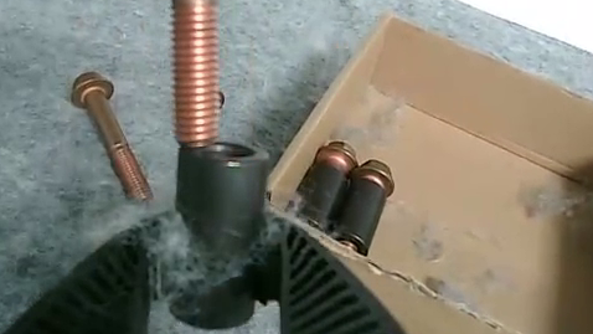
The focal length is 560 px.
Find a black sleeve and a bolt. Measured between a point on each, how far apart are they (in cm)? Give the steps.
Black sleeve: at (221, 191), depth ≈ 10.5 cm
Bolt: at (195, 56), depth ≈ 11.2 cm
Difference across the image ≈ 2.7 cm
Depth difference = 11.2 - 10.5 = 0.7 cm
Total distance = sqrt(difference across the image^2 + depth difference^2) = sqrt(2.7^2 + 0.7^2) = 2.8 cm
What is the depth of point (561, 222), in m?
0.29
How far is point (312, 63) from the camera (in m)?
0.35
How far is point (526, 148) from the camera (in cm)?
32.3
